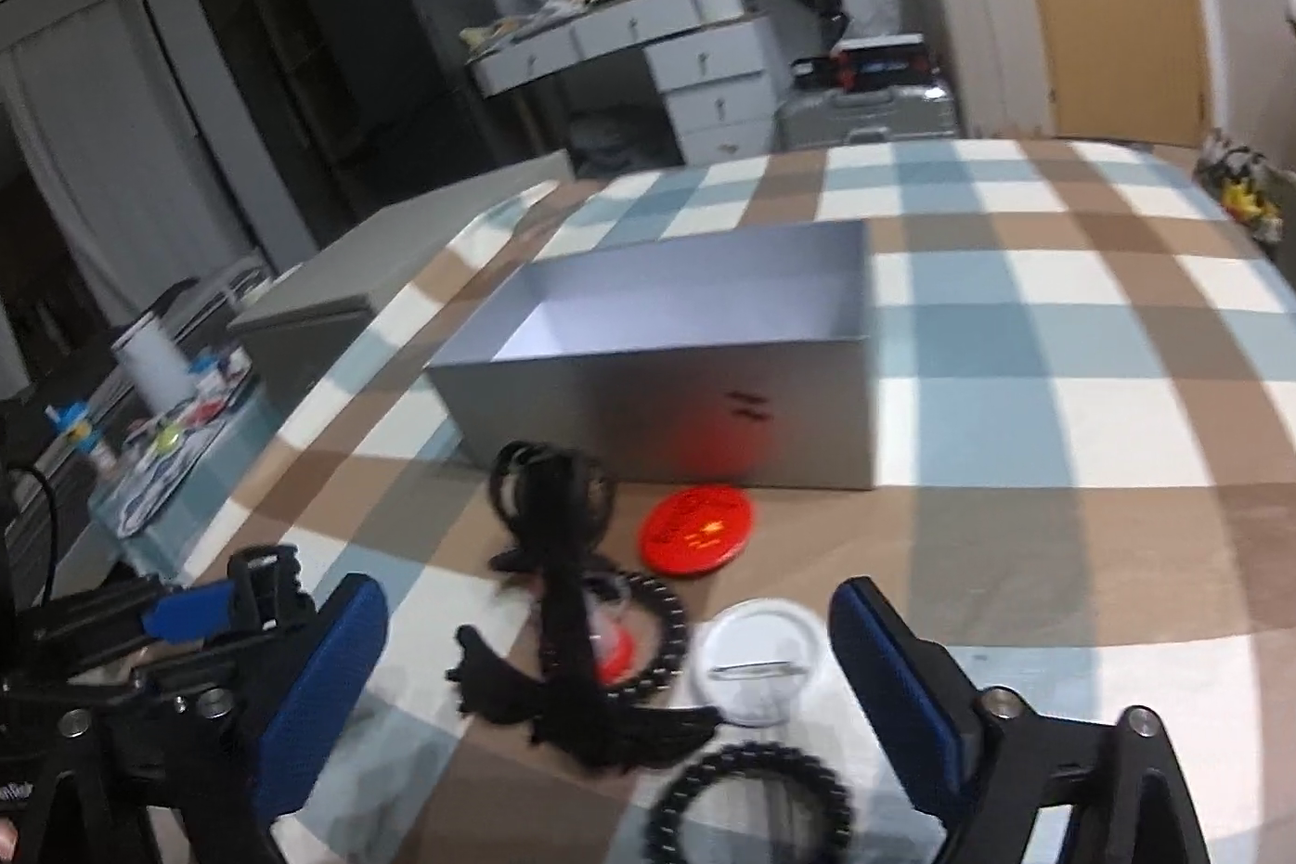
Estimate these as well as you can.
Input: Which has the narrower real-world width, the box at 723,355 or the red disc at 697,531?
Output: the red disc
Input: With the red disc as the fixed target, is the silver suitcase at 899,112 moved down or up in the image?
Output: down
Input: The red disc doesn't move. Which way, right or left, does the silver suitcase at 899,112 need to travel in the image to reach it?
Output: left
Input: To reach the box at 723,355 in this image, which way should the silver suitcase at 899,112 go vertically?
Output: down
